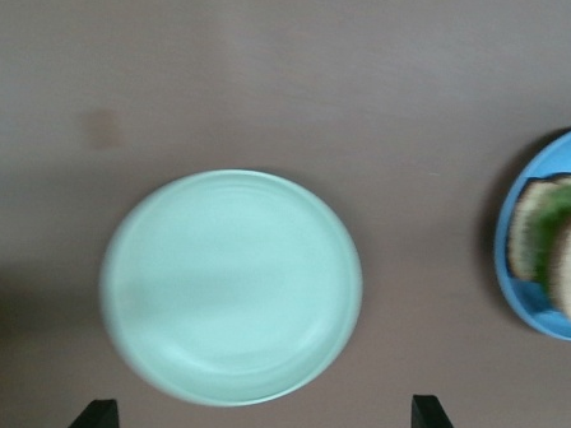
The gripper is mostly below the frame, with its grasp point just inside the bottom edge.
Should the hand be moved left or right to match up with the plate at pixel (232, 274)? Format: JSON
Answer:
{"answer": "left"}
How far ahead of the fingertips is the plate at pixel (232, 274), measured along the gripper's pointing direction? Give it in inches. Format: JSON
Answer:
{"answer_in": 9.7}
